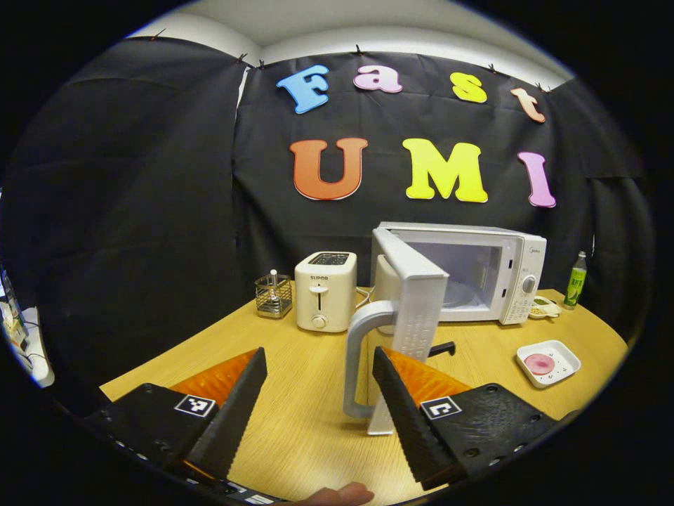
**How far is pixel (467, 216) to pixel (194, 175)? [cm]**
102.8 cm

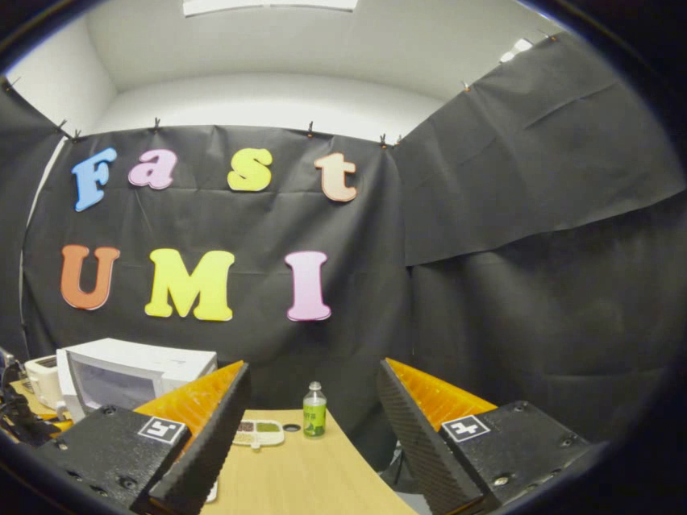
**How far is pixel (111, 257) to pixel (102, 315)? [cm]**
26.9 cm

